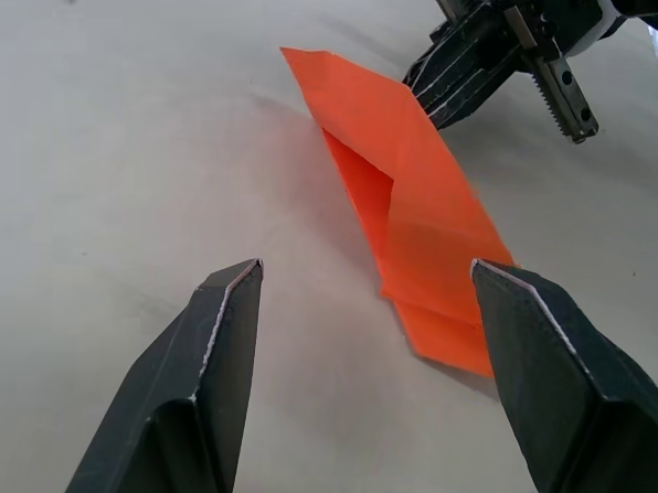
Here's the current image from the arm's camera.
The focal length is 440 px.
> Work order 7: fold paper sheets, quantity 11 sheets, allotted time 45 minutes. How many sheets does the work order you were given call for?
The work order calls for 11 sheets.
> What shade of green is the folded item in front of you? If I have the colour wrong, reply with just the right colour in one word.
Orange
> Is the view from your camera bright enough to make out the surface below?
Yes, the scene is bright enough to see the pale surface clearly.
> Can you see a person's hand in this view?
No, there is no person's hand in view.
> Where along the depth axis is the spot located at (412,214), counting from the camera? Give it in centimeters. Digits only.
14.0
